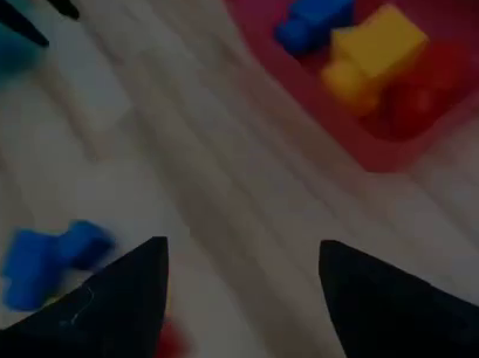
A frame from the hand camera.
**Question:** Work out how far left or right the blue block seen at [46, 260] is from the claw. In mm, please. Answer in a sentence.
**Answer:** The lateral move that lines the hand up with the blue block seen at [46, 260] is 133mm left.

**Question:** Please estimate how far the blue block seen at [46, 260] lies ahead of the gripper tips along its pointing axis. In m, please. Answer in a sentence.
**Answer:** Looking down the gripper's axis, the fingertips are behind the blue block seen at [46, 260] by 0.147m.

